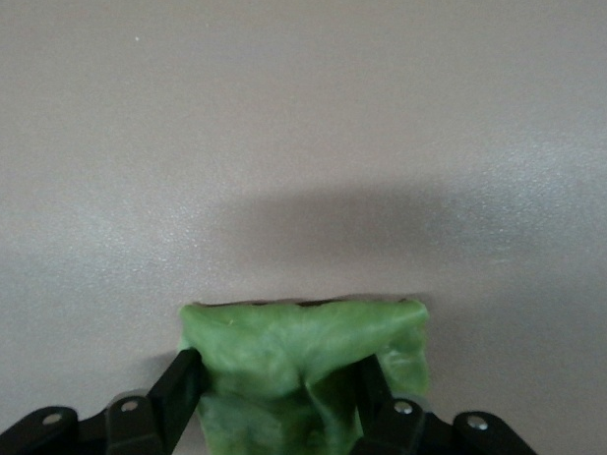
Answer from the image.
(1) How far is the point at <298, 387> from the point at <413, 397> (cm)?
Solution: Roughly 4.3 centimeters.
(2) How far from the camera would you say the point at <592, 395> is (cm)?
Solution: Looks like 15.3 centimeters.
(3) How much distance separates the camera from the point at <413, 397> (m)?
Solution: Looks like 0.138 meters.
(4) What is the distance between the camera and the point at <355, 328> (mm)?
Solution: 134 millimeters from the camera.
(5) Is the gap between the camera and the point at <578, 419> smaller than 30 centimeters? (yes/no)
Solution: Yes.
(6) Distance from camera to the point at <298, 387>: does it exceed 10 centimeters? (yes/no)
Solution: Yes.
